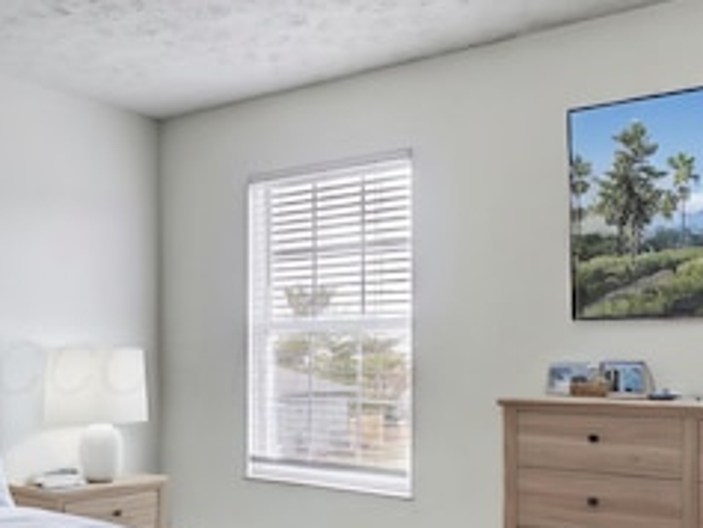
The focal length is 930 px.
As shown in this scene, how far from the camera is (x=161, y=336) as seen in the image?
202 inches

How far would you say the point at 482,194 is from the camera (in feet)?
13.9

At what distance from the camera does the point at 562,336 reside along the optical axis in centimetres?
400

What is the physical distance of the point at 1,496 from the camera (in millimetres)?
3290

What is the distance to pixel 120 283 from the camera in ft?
16.1

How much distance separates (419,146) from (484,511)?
64.7 inches

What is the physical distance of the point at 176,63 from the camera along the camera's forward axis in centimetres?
428

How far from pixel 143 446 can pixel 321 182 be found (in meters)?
1.73

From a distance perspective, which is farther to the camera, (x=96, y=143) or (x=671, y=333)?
(x=96, y=143)

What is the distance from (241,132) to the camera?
4954mm

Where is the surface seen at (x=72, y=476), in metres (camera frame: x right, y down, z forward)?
(-1.32, 1.00, 4.20)

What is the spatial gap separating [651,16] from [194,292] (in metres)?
2.50

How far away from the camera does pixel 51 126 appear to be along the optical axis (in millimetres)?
4571

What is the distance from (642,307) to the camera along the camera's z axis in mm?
3824

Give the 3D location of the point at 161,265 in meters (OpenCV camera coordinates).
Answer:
(-1.08, 0.01, 5.17)

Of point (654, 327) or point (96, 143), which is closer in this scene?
point (654, 327)

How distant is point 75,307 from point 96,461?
0.85m

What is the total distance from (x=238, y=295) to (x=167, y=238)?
606mm

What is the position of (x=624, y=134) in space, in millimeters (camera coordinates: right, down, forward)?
(1017, -478, 3928)

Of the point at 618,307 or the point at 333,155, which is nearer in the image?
the point at 618,307

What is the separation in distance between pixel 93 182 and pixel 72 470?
1503 mm
